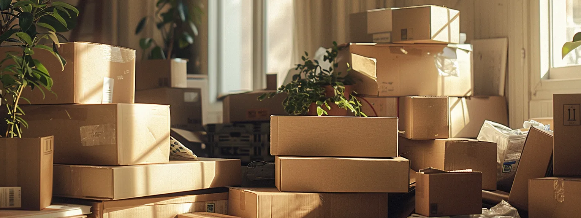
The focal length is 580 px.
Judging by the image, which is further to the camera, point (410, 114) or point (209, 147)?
point (209, 147)

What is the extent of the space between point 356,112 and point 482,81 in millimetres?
1022

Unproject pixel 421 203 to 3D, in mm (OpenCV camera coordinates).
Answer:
(492, 355, 2156)

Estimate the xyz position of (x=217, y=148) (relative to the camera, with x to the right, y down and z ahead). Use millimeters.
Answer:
(-423, 230, 3354)

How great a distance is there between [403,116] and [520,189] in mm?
582

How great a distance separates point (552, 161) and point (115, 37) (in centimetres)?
338

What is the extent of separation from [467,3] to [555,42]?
0.56 metres

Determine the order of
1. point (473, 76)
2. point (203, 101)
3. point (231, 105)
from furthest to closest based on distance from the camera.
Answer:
point (203, 101)
point (231, 105)
point (473, 76)

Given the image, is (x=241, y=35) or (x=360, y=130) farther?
(x=241, y=35)

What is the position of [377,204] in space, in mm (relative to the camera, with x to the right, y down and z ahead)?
(352, 383, 2317)

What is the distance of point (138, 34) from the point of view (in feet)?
15.1

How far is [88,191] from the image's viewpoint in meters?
2.14

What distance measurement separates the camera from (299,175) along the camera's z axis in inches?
88.7

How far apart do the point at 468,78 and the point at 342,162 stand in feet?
3.29

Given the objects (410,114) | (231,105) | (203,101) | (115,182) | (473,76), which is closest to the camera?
(115,182)

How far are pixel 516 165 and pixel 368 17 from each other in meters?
1.02

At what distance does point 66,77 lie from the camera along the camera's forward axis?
7.14 feet

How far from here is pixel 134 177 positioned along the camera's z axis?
2153 millimetres

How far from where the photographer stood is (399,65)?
2.75 m

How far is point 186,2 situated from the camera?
4673mm

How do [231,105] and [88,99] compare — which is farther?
[231,105]

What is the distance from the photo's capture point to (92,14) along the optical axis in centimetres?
447

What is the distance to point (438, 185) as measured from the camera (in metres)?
2.10
